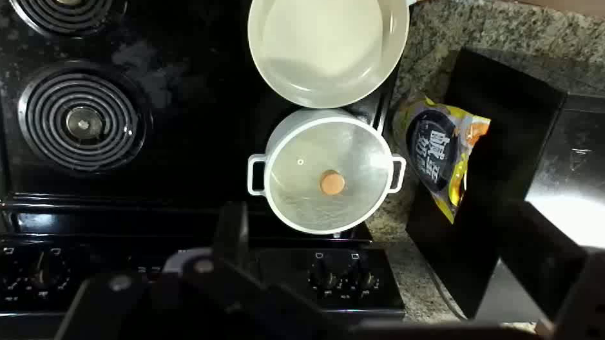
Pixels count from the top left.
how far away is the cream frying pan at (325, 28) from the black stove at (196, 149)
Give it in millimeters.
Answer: 337 mm
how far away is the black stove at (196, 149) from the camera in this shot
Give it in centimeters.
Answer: 92.6 cm
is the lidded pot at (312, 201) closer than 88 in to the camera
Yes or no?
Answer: yes
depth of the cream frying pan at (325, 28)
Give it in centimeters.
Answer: 85.3 cm
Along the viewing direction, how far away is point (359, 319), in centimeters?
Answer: 83.8 cm
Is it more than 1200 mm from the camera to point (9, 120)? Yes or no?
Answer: no
